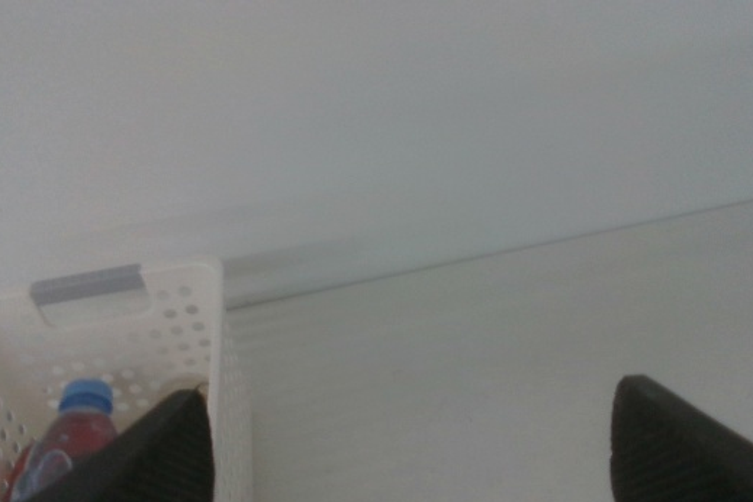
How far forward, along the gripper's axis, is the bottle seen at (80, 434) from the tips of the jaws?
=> Roughly 25.6 cm.
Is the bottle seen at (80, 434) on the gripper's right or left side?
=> Left, judging by the image.
